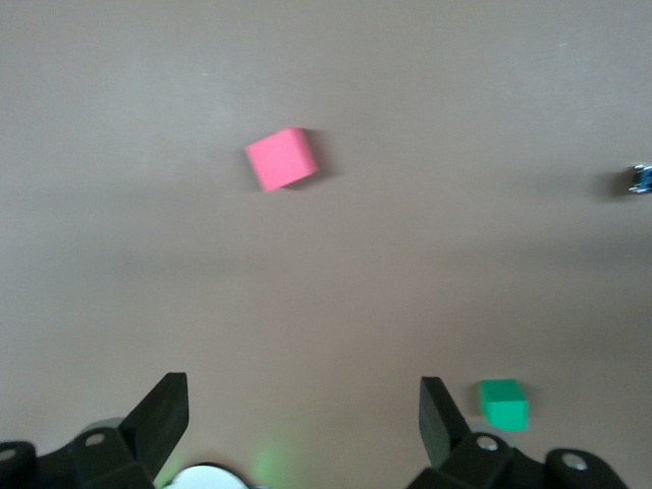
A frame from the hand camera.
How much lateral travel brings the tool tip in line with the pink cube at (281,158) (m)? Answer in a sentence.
The lateral move that lines the hand up with the pink cube at (281,158) is 0.047m to the left.
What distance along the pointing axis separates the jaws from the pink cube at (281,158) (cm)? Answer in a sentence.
In the pointing direction, the distance still to close between the jaws and the pink cube at (281,158) is 31.9cm.
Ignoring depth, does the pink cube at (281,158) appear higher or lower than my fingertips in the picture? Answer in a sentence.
In the picture, the pink cube at (281,158) appears higher than the fingertips.
